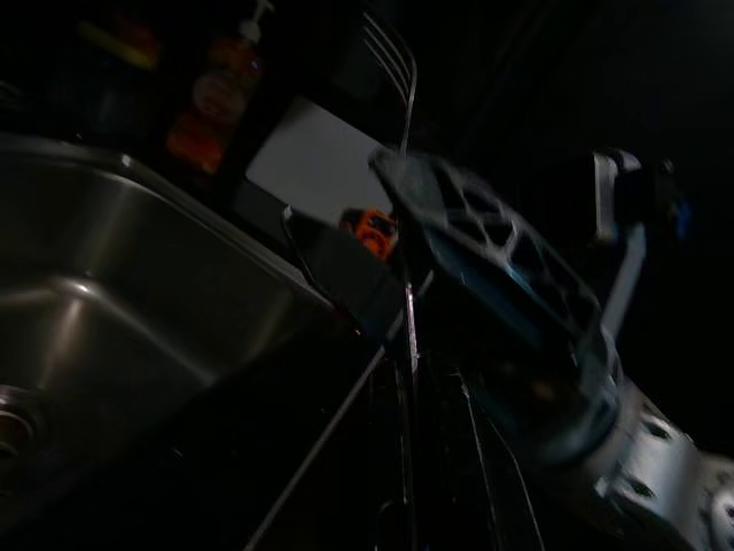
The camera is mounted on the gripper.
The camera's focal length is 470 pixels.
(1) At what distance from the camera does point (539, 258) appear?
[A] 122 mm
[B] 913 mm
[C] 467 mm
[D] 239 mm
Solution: A
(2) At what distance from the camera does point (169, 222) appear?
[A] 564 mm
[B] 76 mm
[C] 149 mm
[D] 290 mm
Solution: A
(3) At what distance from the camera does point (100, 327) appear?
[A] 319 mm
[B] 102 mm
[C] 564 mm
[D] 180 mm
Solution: C
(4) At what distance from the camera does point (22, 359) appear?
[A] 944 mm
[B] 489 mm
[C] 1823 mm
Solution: B
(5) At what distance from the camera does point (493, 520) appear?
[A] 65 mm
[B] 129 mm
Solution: A
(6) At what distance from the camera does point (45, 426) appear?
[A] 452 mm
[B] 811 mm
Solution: A
